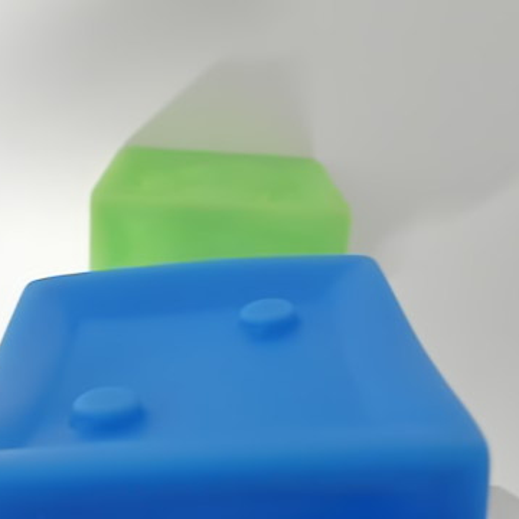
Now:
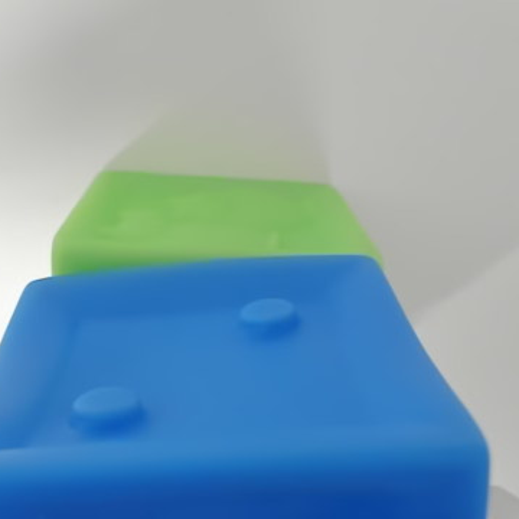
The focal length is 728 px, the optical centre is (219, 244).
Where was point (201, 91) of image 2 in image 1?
[205, 78]
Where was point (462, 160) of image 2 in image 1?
[423, 136]
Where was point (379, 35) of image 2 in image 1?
[354, 31]
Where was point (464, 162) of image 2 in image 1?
[426, 137]
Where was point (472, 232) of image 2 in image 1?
[433, 197]
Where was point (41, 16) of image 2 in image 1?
[73, 15]
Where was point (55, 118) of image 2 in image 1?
[84, 101]
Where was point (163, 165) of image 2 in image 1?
[174, 140]
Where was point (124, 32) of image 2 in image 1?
[142, 28]
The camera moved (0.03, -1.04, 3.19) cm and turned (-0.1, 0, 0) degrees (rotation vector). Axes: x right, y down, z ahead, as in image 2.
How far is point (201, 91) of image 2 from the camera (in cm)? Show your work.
In image 1: (205, 78)
Lens distortion: small
With the camera's turn undone = (205, 78) rotated by (0.1, 0, 0) degrees = (205, 77)
Parallax in y = 77 - 91 = -14 px
Pixels from centre = 77 - 244 = -167 px
Depth = (focal length · move down - pixels from centre · move ahead) / parallax = (728 · (-1.04) - (-167) · 3.19) / (-14) = (-757.12 - (-532.73)) / (-14) = -224.39 / (-14) = 16.0 cm
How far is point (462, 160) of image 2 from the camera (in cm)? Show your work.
In image 1: (423, 136)
Lens distortion: small
With the camera's turn undone = (423, 136) rotated by (0.1, 0, 0) degrees = (423, 135)
Parallax in x = 423 - 462 = -39 px
Pixels from centre = 423 - 219 = 204 px
Depth = (focal length · move right - pixels from centre · move ahead) / parallax = (728 · 0.03 - 204 · 3.19) / (-39) = (21.84 - 650.76) / (-39) = -628.92 / (-39) = 16.1 cm
